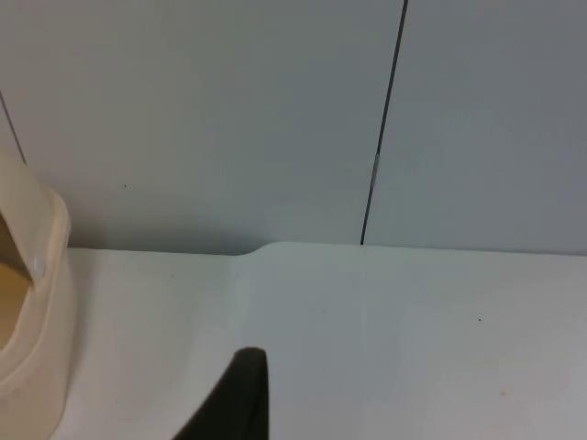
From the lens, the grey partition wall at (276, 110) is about 57 centimetres away.
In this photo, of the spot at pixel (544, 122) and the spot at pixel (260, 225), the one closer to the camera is the spot at pixel (544, 122).
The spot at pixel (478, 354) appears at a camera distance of 60 centimetres.
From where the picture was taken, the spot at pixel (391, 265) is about 69 centimetres away.
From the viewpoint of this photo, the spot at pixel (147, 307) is 63 centimetres away.
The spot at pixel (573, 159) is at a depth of 60 centimetres.
